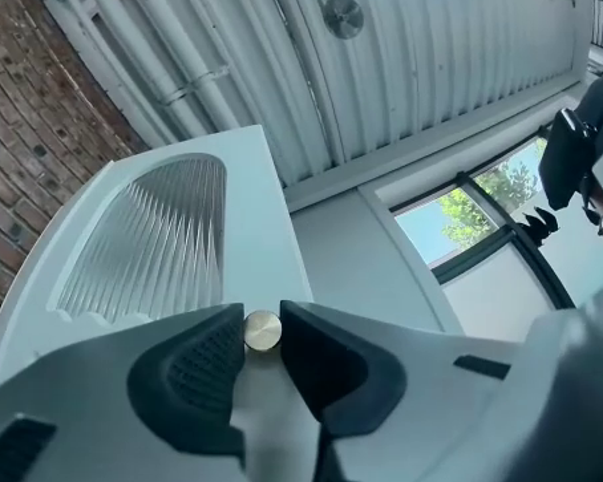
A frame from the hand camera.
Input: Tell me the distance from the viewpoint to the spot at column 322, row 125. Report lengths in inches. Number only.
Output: 56.1
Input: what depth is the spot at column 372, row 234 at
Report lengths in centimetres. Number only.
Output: 143.8
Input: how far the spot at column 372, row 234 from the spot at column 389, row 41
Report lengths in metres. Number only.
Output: 1.411
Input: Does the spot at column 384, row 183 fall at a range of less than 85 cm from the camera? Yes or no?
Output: No.
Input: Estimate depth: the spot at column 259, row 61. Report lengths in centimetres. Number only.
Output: 95.8
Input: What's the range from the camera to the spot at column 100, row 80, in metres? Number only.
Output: 0.479
